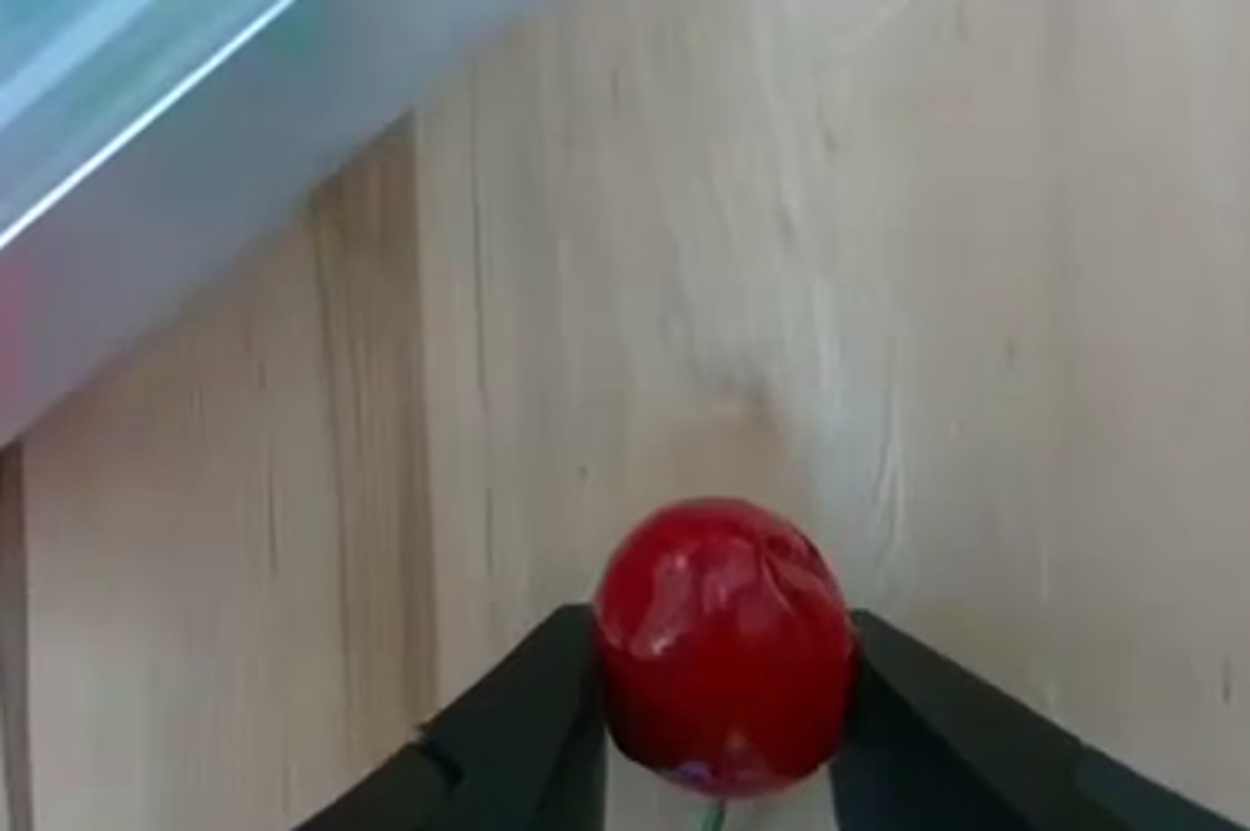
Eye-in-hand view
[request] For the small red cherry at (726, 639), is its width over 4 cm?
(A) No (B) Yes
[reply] A
